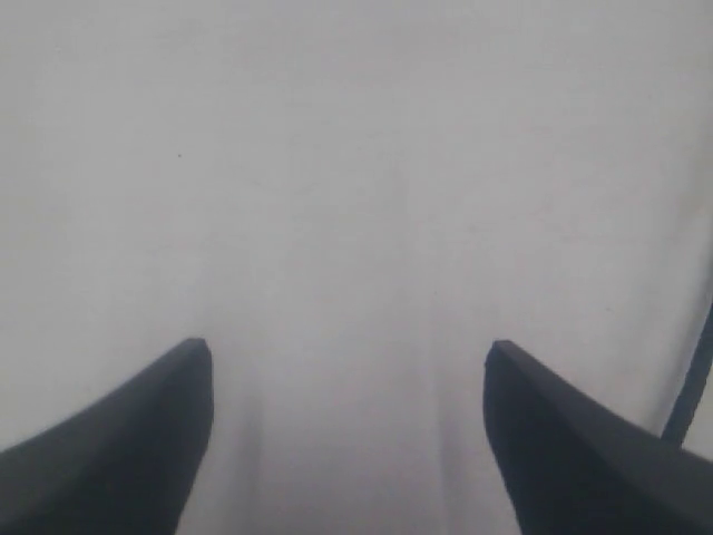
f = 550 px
Estimate the distance between the camera and point column 140, row 230.
Answer:
About 22cm
Estimate how far from the lens point column 174, row 515 is.
Answer:
About 10cm
Would you say point column 25, row 311 or point column 72, row 33 is farther from the camera?
Answer:
Point column 72, row 33
Looking at this photo, what's the depth of point column 156, row 210?
Answer:
About 22cm
Find the depth of point column 88, row 60.
Answer:
About 24cm
Point column 563, row 319 — depth?
Answer:
About 21cm
